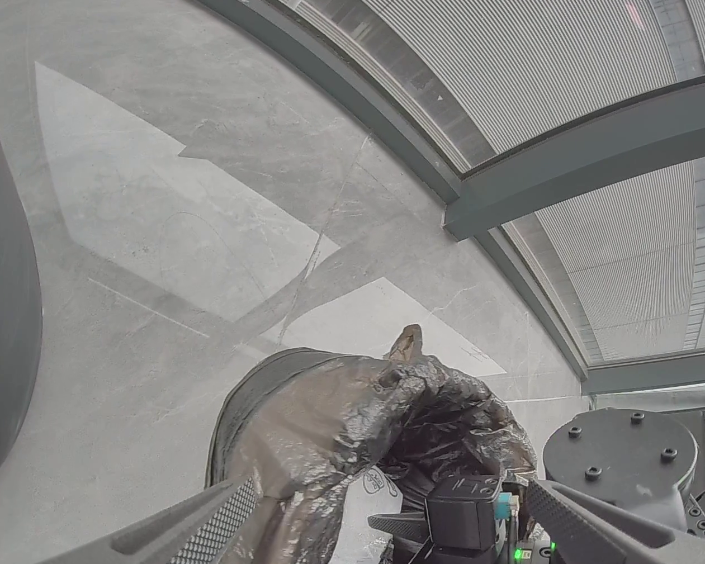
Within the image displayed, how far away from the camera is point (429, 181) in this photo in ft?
2.182

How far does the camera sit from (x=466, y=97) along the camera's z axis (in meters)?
0.548

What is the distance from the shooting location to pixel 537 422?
753 millimetres

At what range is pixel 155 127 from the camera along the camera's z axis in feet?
1.083

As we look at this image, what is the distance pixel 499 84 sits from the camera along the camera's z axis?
499mm

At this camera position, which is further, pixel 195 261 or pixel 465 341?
pixel 465 341

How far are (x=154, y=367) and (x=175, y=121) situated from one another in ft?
1.030

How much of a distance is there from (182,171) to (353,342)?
320 millimetres

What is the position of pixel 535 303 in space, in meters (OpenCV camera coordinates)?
(0.639, 0.056, 0.892)

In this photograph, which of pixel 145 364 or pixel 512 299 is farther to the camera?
pixel 512 299

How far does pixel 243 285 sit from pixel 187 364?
0.363ft

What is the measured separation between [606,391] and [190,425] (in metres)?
1.776

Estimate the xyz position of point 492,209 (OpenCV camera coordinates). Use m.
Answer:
(0.295, -0.165, 0.583)

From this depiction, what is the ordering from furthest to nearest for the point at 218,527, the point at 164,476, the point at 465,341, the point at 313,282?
1. the point at 465,341
2. the point at 313,282
3. the point at 164,476
4. the point at 218,527

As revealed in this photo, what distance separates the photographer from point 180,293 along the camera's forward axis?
29.3 centimetres

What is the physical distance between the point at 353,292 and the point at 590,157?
0.502m

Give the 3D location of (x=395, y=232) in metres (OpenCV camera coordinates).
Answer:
(0.080, -0.096, 0.550)

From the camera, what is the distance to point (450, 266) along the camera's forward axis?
0.641 metres

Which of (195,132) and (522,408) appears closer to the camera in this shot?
(195,132)

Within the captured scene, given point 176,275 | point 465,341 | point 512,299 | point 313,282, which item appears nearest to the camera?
point 176,275

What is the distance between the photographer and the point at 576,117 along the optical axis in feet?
1.575

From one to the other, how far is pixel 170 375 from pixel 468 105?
2.319 ft

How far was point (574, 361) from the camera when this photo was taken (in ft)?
3.640
